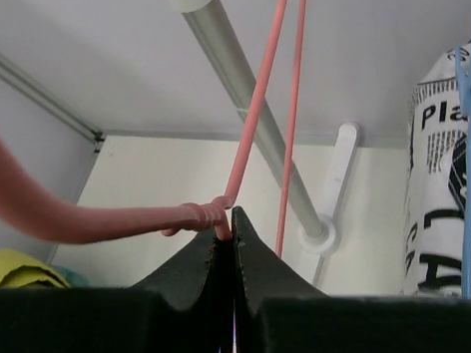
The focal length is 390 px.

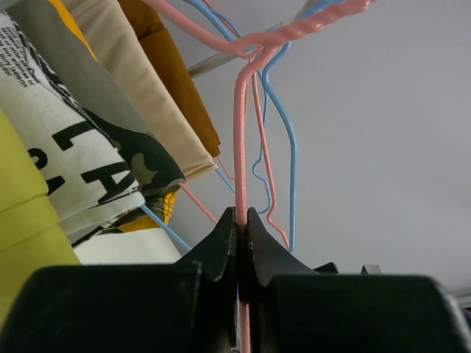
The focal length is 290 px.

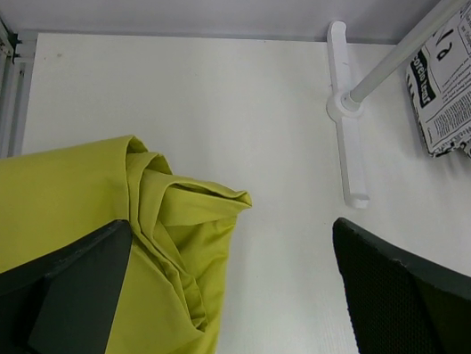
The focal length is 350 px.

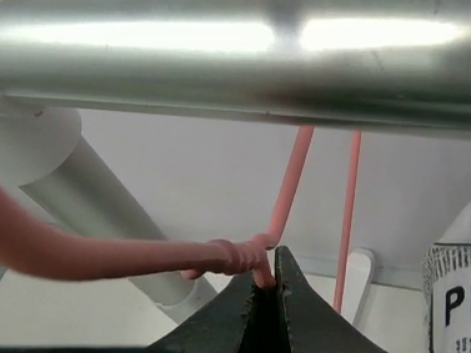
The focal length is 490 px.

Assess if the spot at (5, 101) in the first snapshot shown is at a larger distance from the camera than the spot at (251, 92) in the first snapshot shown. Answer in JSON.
{"estimate": true}
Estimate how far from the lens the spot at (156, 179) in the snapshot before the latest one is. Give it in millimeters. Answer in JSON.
{"estimate_mm": 310}
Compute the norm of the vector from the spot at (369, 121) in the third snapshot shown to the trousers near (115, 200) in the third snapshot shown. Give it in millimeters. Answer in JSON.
{"estimate_mm": 482}
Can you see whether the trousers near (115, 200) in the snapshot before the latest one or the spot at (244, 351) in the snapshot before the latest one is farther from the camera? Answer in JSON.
{"estimate": "spot at (244, 351) in the snapshot before the latest one"}
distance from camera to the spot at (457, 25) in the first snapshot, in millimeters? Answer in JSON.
{"estimate_mm": 383}
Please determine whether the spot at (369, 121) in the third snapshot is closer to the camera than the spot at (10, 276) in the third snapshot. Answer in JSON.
{"estimate": false}
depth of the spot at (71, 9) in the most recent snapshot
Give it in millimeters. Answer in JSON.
{"estimate_mm": 79}
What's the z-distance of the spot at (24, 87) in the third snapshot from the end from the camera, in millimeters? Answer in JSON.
{"estimate_mm": 174}
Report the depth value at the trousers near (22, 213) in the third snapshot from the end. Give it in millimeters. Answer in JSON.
{"estimate_mm": 154}
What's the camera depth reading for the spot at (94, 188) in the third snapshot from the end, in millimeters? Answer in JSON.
{"estimate_mm": 193}
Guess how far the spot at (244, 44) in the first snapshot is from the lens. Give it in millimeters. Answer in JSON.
{"estimate_mm": 502}
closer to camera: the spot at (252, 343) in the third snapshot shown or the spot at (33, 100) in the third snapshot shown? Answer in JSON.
{"estimate": "spot at (252, 343) in the third snapshot shown"}
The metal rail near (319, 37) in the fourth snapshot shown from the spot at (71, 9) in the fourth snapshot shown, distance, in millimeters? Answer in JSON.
{"estimate_mm": 40}
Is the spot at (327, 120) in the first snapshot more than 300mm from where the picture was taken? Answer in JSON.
{"estimate": true}
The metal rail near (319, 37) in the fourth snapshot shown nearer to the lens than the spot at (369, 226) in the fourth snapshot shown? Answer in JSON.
{"estimate": true}
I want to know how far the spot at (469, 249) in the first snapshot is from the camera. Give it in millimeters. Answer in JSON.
{"estimate_mm": 244}
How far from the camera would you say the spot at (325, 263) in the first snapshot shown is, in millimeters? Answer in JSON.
{"estimate_mm": 565}
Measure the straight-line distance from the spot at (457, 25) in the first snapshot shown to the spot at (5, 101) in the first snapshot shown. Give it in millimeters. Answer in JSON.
{"estimate_mm": 755}
